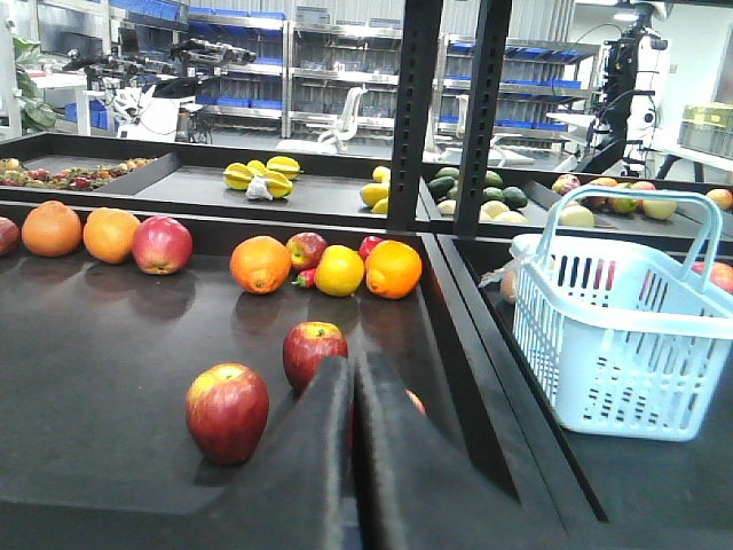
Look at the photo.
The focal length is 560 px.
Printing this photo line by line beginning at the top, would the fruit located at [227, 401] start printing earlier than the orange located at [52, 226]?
no
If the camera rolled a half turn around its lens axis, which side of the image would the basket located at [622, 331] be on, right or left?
left
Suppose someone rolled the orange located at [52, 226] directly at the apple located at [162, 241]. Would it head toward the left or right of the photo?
right
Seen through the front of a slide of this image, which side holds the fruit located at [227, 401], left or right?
left
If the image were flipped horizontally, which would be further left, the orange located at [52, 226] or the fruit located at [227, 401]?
the fruit
